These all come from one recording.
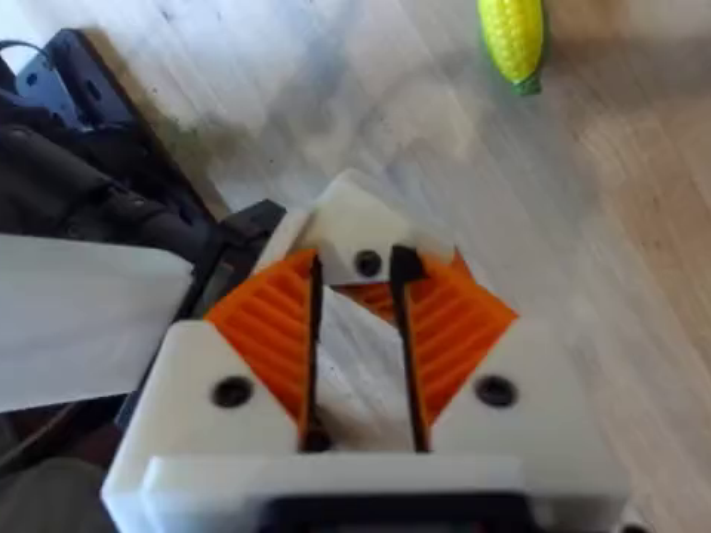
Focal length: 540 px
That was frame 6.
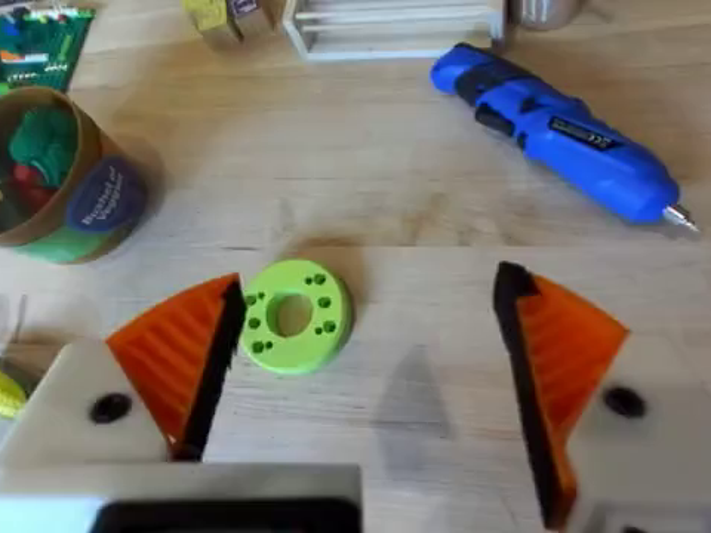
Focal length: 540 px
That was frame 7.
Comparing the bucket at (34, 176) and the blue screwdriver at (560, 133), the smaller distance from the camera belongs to the blue screwdriver.
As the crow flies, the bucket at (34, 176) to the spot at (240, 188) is 177 millimeters.
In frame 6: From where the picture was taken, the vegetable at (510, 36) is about 301 millimeters away.
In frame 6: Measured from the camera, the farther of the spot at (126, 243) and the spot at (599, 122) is the spot at (599, 122).
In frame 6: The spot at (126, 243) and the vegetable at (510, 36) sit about 230 millimeters from each other.
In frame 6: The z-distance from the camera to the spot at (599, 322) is 370 millimeters.
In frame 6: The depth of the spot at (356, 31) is 352 millimeters.
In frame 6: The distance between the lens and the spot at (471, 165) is 360 millimeters.
